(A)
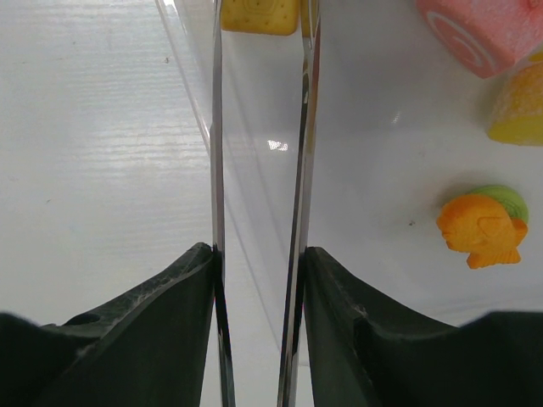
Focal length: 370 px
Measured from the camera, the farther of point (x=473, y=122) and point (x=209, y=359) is point (x=209, y=359).
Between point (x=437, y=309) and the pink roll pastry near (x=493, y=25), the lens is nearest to the pink roll pastry near (x=493, y=25).
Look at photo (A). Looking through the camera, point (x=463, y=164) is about 0.21 m away.
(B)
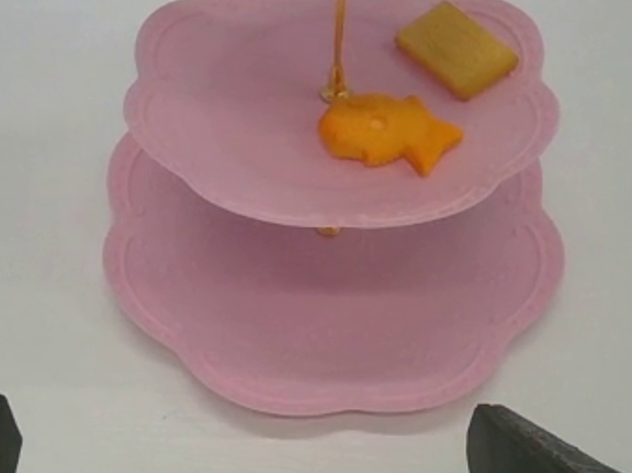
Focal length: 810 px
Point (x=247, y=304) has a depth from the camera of 0.44 m.
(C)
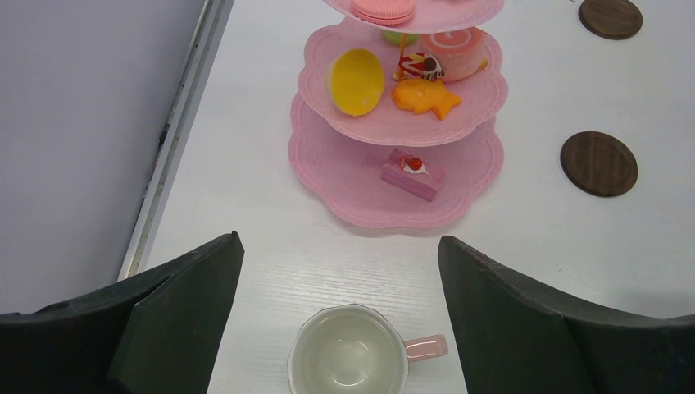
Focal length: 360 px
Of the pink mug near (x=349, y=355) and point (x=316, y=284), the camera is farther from point (x=316, y=284).
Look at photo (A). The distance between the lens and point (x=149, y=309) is 0.08 m.
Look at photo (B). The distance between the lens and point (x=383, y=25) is 0.43 m.
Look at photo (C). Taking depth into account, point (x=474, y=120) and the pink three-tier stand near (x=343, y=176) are 0.17 m apart.
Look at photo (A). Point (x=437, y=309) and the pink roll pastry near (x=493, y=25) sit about 0.21 m from each other.
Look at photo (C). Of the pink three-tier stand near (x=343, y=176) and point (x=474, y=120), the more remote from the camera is the pink three-tier stand near (x=343, y=176).
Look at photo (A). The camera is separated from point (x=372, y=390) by 0.06 m.
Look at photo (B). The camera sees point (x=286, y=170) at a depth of 0.36 m.
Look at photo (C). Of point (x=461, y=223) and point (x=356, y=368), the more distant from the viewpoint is point (x=461, y=223).
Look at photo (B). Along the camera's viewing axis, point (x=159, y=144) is 0.36 m out.
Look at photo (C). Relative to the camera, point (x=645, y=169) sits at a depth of 0.43 m.
